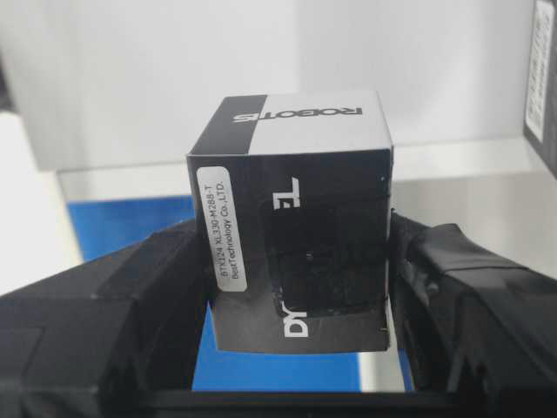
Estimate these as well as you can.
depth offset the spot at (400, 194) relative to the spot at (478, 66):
4 inches
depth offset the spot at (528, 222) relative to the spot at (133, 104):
3 inches
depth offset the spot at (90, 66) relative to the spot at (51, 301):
6 inches
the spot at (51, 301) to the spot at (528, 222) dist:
12 inches
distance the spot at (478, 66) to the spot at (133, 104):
6 inches
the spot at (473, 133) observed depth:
9 inches
